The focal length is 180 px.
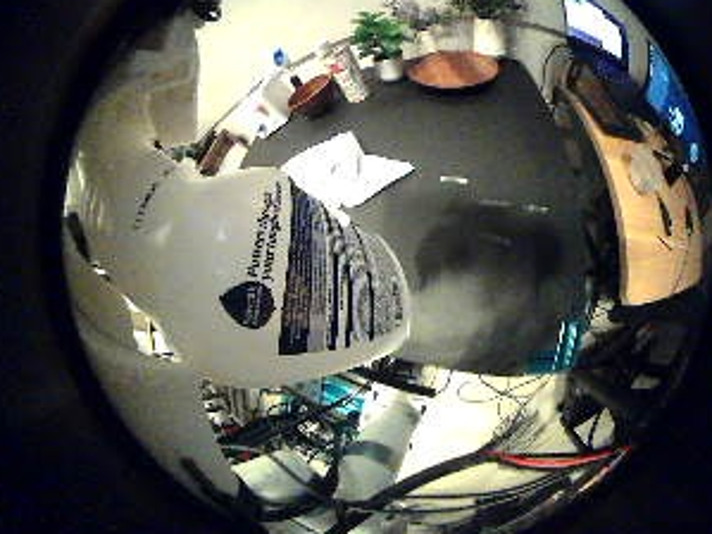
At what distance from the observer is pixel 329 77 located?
1.207 ft

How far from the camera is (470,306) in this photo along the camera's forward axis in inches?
9.34

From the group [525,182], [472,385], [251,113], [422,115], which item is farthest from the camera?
[472,385]

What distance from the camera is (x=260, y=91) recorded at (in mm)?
422

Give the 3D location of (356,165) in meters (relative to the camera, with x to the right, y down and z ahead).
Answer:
(-0.005, -0.190, 0.306)

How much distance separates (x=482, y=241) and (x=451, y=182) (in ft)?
0.400

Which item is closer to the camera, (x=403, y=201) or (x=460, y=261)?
(x=460, y=261)

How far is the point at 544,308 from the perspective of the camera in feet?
0.588

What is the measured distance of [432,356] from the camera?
0.256m

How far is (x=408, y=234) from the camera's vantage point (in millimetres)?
294

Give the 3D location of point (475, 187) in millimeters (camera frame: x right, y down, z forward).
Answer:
(204, -133, 243)

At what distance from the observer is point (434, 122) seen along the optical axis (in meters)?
0.287

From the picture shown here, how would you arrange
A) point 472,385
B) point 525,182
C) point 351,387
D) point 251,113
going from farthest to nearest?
point 472,385 → point 251,113 → point 351,387 → point 525,182

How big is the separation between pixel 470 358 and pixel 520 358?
0.082m

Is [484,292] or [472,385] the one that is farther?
[472,385]

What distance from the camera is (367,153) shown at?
1.168ft

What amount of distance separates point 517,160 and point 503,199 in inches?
3.75

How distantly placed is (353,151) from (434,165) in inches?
6.37

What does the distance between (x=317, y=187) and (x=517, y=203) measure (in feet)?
1.280

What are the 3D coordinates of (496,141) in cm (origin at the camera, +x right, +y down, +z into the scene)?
(27.0, -23.6, 22.2)

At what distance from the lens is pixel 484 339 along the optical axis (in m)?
0.222

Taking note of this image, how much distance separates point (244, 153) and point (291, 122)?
781 millimetres

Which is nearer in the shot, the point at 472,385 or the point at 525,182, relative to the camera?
the point at 525,182
